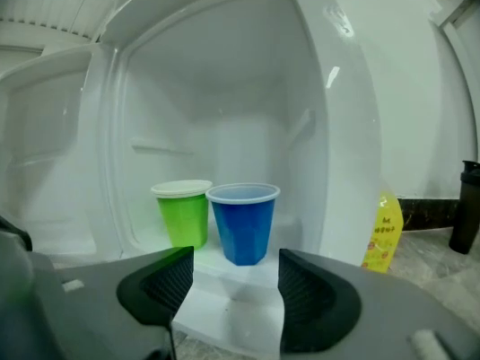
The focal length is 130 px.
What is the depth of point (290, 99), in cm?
19.7
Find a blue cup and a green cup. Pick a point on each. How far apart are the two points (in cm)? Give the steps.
Blue cup: pixel (242, 223), depth ~ 11.1 cm
Green cup: pixel (184, 214), depth ~ 13.7 cm
Gap in the image plane ~ 6.0 cm
Depth gap = 13.7 - 11.1 = 2.6 cm
Total distance = sqrt(gap in the image plane**2 + depth gap**2) = sqrt(6.0**2 + 2.6**2) = 6.5 cm
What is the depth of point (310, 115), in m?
0.10
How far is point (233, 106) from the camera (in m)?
0.24
